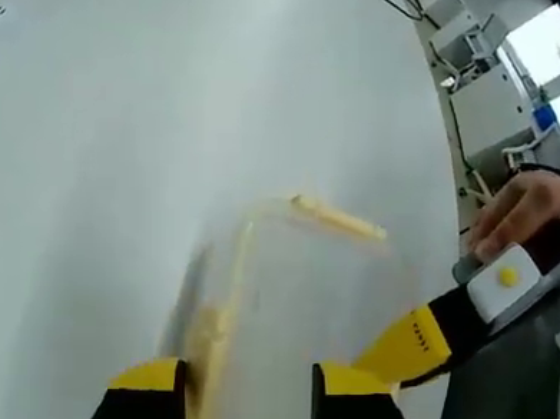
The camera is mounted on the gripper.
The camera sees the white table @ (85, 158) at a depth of 0.17 m.
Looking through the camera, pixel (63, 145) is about 0.16 m away.
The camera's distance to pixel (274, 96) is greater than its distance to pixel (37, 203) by 0.12 m.
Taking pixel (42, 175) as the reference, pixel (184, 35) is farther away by 0.09 m.
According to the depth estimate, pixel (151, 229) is 0.18 m from the camera.
